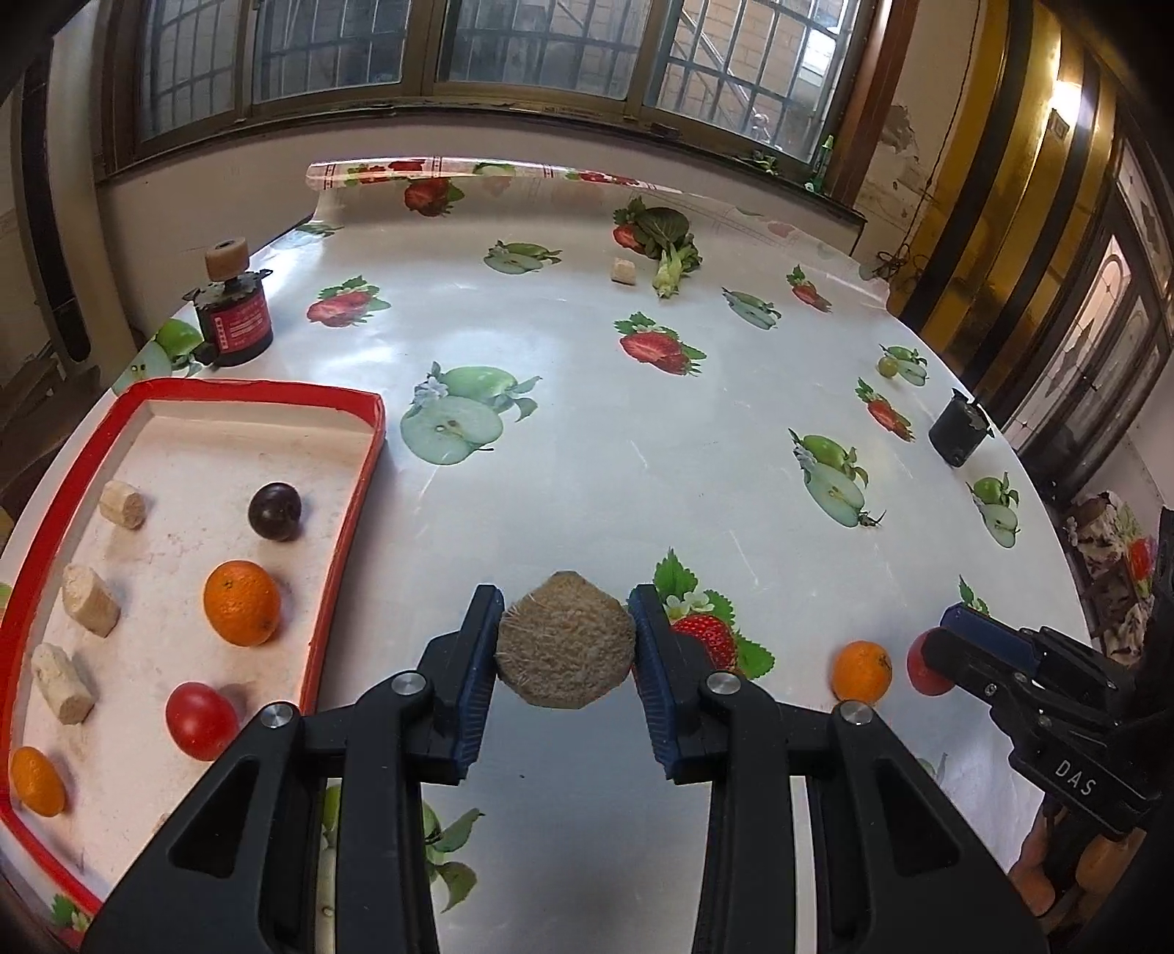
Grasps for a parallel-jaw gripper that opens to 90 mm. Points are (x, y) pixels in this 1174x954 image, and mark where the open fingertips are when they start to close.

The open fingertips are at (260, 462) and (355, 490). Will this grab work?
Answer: No

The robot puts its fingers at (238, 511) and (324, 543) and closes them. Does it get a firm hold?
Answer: Yes

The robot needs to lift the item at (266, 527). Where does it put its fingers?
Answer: [[241, 548], [322, 498]]

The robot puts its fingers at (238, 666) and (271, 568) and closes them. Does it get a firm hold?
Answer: Yes

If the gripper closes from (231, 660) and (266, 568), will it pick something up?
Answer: Yes

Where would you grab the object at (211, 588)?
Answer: [[214, 660], [293, 569]]

